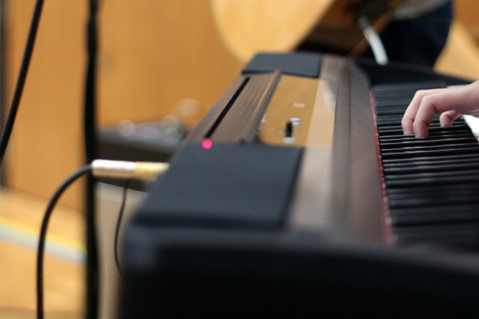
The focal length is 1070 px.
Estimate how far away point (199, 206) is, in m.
0.703
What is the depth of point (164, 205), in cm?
70.3
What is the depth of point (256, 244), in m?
0.677
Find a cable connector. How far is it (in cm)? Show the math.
Position in the image: (128, 169)
Opposite edges: (92, 168), (167, 169)
Size in the image = √((167 − 92)² + (169 − 168)²) = 75 px
True size ≈ 6.4 cm
Depth = focal length × true size ÷ size in the image = 1070 × 6.4 ÷ 75 = 91.3 cm
